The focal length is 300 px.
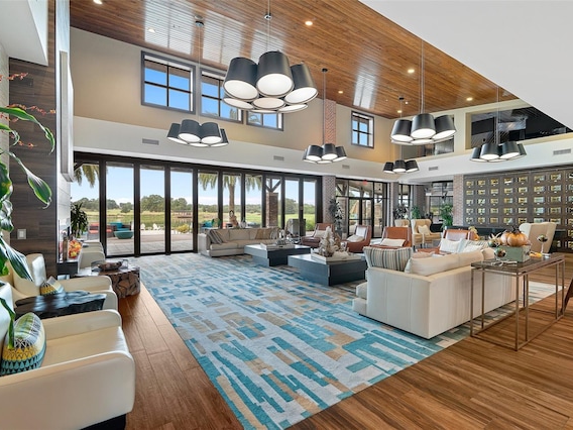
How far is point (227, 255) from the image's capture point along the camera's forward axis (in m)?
8.90

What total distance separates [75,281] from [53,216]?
1.21m

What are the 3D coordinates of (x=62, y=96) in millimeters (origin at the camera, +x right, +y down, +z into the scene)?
(-3162, -1671, 4364)

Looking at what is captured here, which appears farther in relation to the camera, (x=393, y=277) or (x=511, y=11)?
(x=393, y=277)

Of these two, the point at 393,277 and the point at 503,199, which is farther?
the point at 503,199

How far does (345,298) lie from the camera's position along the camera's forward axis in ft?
15.4

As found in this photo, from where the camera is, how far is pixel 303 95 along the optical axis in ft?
14.7

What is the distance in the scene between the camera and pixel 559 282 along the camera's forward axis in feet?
19.1

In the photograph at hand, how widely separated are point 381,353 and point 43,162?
4.68 m

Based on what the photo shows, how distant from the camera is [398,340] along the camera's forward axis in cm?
318

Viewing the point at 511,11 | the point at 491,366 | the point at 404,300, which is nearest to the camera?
the point at 511,11

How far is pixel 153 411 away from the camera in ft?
6.86

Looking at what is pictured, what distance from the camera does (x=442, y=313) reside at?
10.7 ft

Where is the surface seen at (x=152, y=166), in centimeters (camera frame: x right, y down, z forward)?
(-403, -148, 928)

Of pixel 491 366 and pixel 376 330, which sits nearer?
pixel 491 366

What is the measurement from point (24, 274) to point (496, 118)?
14.7 metres

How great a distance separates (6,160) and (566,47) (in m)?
5.98

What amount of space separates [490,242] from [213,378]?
11.4 ft

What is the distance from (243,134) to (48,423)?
30.8 feet

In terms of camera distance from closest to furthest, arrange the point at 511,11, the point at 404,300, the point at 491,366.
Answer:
the point at 511,11 < the point at 491,366 < the point at 404,300

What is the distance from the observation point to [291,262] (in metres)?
6.27

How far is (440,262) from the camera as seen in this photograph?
339 centimetres

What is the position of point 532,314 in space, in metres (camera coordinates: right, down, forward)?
(3.30, 1.33, 4.02)
